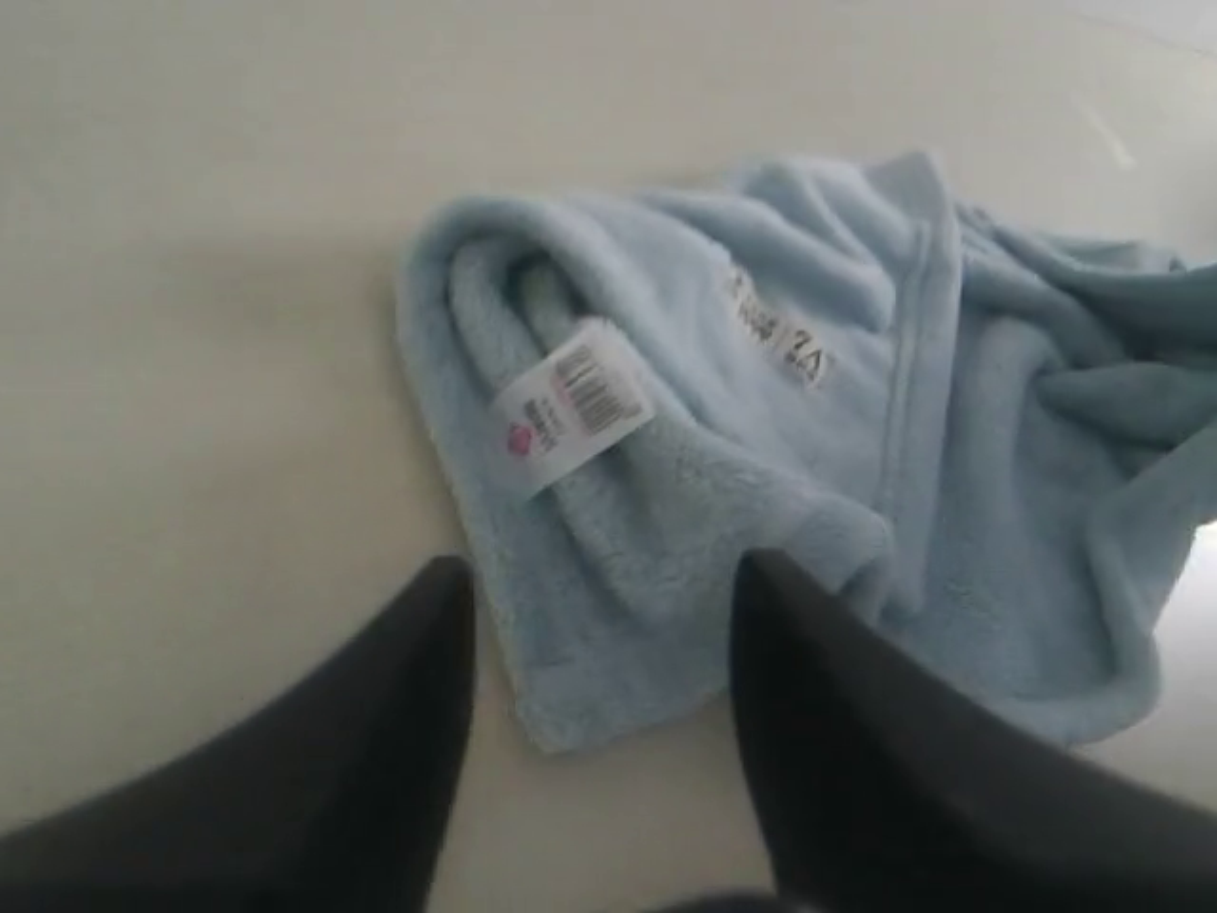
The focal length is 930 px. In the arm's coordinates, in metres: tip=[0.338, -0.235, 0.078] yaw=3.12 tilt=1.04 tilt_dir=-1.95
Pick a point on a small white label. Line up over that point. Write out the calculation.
Small white label: at (788, 337)
Where the gripper would land: (374, 795)
Error right in the picture ≈ 0.129 m
Error up in the picture ≈ 0.168 m
Picture right, in the arm's axes = (cos(yaw), sin(yaw)) = (cos(3.12), sin(3.12)) = (-1.000, 0.022)
Picture up, in the arm's axes = (-sin(yaw), cos(yaw)) = (-0.022, -1.000)
Move = error right × picture right + error up × picture up = 0.129 × (-1.000, 0.022) + 0.168 × (-0.022, -1.000) = (-0.133, -0.165) m
New position = tip + move = (0.338, -0.235) + (-0.133, -0.165) = (0.205, -0.400) m
Distance to move = √((-0.133)² + (-0.165)²) = 0.212 m
Already lined up (within 0.02 m)? 0.212 ≥ 0.02, so no
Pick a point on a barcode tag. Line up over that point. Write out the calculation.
Barcode tag: at (580, 400)
Where the gripper would land: (374, 795)
Error right in the picture ≈ 0.044 m
Error up in the picture ≈ 0.108 m
Picture right, in the arm's axes = (cos(yaw), sin(yaw)) = (cos(3.12), sin(3.12)) = (-1.000, 0.022)
Picture up, in the arm's axes = (-sin(yaw), cos(yaw)) = (-0.022, -1.000)
Move = error right × picture right + error up × picture up = 0.044 × (-1.000, 0.022) + 0.108 × (-0.022, -1.000) = (-0.046, -0.107) m
New position = tip + move = (0.338, -0.235) + (-0.046, -0.107) = (0.292, -0.342) m
Distance to move = √((-0.046)² + (-0.107)²) = 0.116 m
Already lined up (within 0.02 m)? 0.116 ≥ 0.02, so no
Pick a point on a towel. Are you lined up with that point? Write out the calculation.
Towel: at (927, 398)
Where the gripper would land: (374, 795)
Error right in the picture ≈ 0.193 m
Error up in the picture ≈ 0.162 m
Picture right, in the arm's axes = (cos(yaw), sin(yaw)) = (cos(3.12), sin(3.12)) = (-1.000, 0.022)
Picture up, in the arm's axes = (-sin(yaw), cos(yaw)) = (-0.022, -1.000)
Move = error right × picture right + error up × picture up = 0.193 × (-1.000, 0.022) + 0.162 × (-0.022, -1.000) = (-0.197, -0.158) m
New position = tip + move = (0.338, -0.235) + (-0.197, -0.158) = (0.141, -0.393) m
Distance to move = √((-0.197)² + (-0.158)²) = 0.253 m
Lined up (within 0.02 m)? 0.253 ≥ 0.02, so no
